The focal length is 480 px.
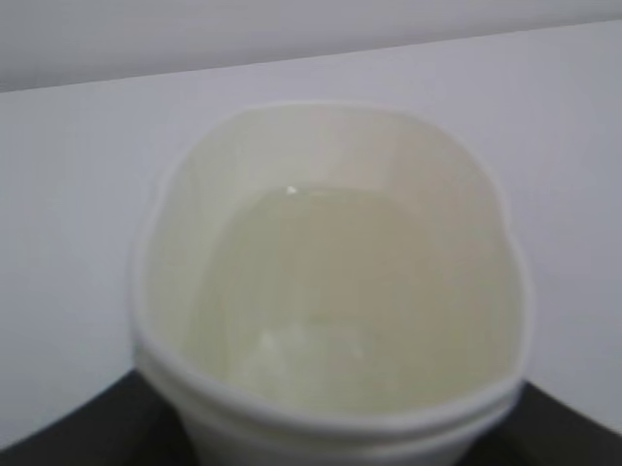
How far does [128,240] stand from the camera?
230 millimetres

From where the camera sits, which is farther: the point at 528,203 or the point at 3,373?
the point at 528,203

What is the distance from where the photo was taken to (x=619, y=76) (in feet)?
1.381

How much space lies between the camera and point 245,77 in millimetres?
377

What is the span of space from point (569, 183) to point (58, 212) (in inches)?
11.21

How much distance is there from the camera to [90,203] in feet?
0.816

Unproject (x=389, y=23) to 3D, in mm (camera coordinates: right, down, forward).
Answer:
(73, -180, 448)

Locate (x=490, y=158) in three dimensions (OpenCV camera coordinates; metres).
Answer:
(0.113, -0.037, 0.303)

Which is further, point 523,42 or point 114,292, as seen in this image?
point 523,42

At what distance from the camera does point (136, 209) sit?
24.7 cm

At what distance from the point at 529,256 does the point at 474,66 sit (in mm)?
240

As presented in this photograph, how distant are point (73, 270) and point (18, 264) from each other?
0.025 meters

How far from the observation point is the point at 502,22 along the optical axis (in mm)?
503

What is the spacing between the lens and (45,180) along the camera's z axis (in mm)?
261

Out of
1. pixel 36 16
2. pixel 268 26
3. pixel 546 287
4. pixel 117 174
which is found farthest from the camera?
pixel 268 26

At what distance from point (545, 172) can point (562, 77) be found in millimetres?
164

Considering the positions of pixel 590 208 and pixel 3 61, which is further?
pixel 3 61

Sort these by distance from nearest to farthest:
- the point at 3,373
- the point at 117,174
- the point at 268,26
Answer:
the point at 3,373, the point at 117,174, the point at 268,26

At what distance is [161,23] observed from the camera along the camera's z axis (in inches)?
14.53

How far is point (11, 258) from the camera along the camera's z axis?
0.216m

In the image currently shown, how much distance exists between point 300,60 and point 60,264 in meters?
0.268

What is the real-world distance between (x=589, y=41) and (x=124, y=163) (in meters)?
0.464

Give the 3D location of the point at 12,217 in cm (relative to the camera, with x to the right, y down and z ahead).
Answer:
(-14.7, 0.0, 23.7)
